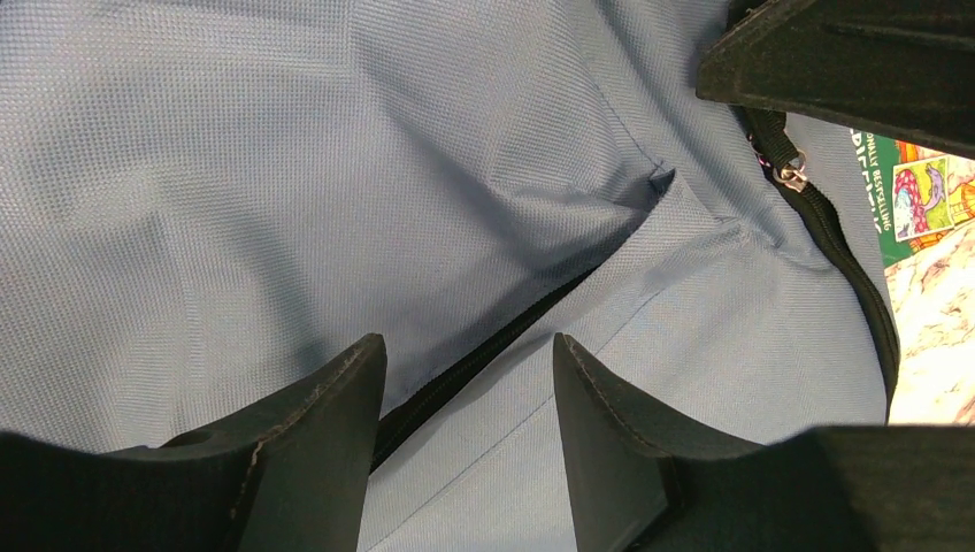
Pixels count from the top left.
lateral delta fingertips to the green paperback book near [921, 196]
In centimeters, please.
22.6 centimeters right
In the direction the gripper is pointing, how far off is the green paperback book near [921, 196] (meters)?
0.111 meters
